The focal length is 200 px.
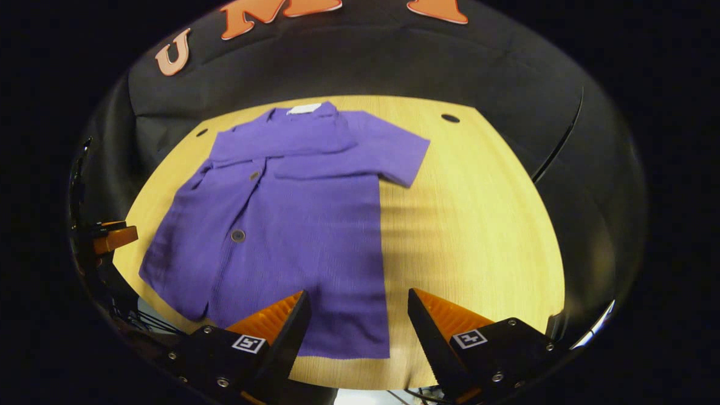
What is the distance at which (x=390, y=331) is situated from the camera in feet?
0.517

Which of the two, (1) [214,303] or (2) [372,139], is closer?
(1) [214,303]

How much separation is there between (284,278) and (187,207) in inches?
9.75

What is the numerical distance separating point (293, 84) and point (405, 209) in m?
0.567

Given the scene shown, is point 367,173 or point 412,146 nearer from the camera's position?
point 367,173

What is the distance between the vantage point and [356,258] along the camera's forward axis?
20.6 centimetres

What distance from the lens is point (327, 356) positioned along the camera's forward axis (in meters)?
0.131

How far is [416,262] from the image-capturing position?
0.209m

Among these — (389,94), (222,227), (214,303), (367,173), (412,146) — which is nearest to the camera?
(214,303)

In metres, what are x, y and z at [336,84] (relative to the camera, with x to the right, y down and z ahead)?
(-0.069, -0.423, 0.503)

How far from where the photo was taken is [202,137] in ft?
1.560

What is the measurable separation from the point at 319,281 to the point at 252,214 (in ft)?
0.448

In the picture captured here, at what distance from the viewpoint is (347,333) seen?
0.496ft

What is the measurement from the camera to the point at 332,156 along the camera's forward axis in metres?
0.338

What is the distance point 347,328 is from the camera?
0.506 feet

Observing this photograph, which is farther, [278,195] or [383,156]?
[383,156]

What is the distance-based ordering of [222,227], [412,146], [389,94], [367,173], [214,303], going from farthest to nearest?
1. [389,94]
2. [412,146]
3. [367,173]
4. [222,227]
5. [214,303]

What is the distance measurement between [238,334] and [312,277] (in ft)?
0.423

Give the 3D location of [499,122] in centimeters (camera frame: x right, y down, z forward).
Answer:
(50.0, -33.2, 51.2)

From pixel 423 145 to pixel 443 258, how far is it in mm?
252

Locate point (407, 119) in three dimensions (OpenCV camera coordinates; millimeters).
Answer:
(120, -236, 440)

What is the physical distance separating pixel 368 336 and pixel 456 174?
0.993 feet

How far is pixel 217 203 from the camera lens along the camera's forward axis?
24.9cm
